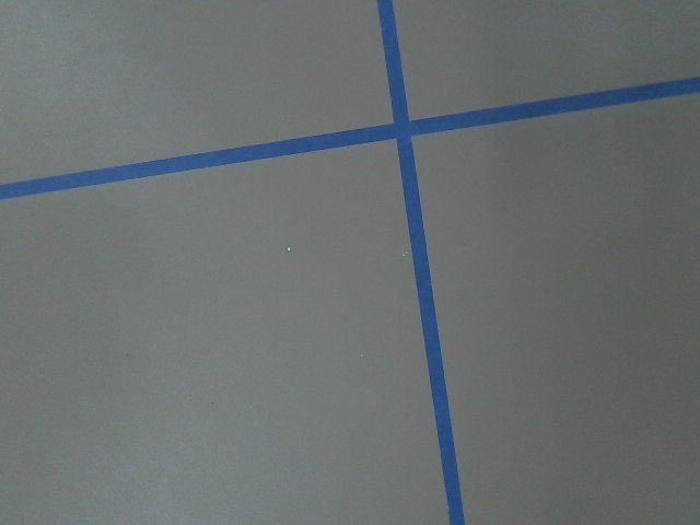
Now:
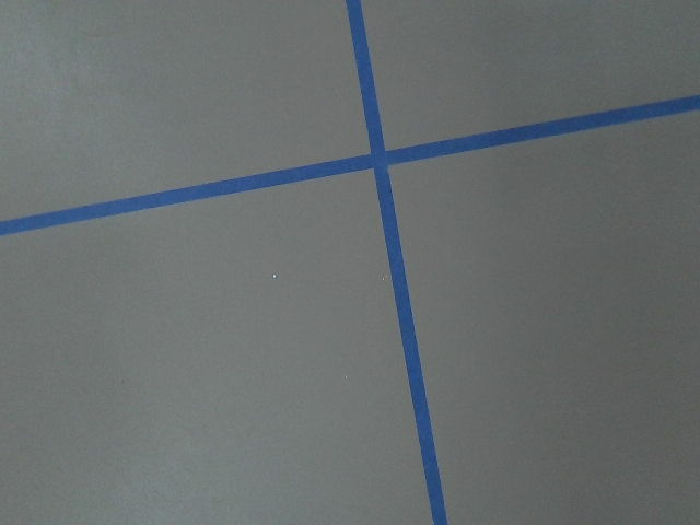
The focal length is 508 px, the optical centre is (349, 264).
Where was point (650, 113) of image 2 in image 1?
[686, 88]
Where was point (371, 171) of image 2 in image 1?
[394, 141]
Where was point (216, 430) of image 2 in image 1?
[224, 408]
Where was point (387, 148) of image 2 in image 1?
[412, 117]
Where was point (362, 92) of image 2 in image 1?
[386, 57]
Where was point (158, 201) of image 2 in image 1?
[168, 168]
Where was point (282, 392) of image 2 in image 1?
[295, 370]
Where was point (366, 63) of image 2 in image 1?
[392, 27]
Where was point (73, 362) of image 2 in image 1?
[76, 335]
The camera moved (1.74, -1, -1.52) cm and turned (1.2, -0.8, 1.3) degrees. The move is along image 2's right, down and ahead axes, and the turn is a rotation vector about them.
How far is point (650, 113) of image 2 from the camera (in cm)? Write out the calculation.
Same point in image 1: (686, 88)
Lens distortion: small
Without the rotation = (686, 88) rotated by (-1.2, 0.8, -1.3) degrees = (690, 91)
Parallax in x = 690 - 650 = 40 px
Pixels from centre = 690 - 349 = 341 px
Depth = (focal length * move right - pixels from centre * move ahead) / parallax = (508 * 1.74 - 341 * (-1.52)) / 40 = (883.92 - (-518.32)) / 40 = 1402.24 / 40 = 35.1 cm
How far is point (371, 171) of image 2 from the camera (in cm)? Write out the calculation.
Same point in image 1: (394, 141)
Lens distortion: small
Without the rotation = (394, 141) rotated by (-1.2, 0.8, -1.3) degrees = (398, 151)
Parallax in x = 398 - 371 = 27 px
Pixels from centre = 398 - 349 = 49 px
Depth = (focal length * move right - pixels from centre * move ahead) / parallax = (508 * 1.74 - 49 * (-1.52)) / 27 = (883.92 - (-74.48)) / 27 = 958.4 / 27 = 35.5 cm
